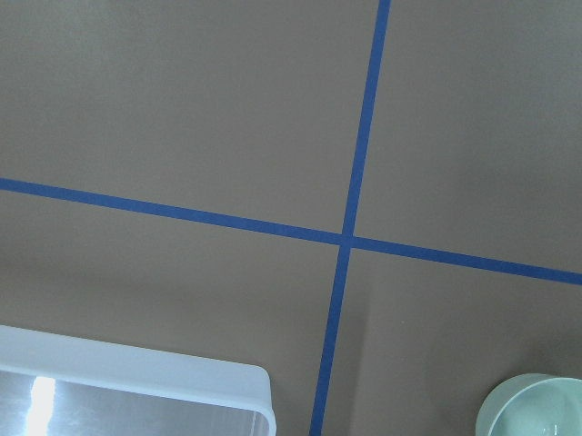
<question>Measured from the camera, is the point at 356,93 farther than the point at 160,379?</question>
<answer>Yep.</answer>
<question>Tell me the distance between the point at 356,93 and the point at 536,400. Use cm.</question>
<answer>30.5 cm.</answer>
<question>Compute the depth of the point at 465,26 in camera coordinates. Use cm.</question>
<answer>36.6 cm.</answer>
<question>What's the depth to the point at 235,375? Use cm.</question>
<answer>32.4 cm.</answer>
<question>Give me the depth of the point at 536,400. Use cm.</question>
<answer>35.8 cm.</answer>
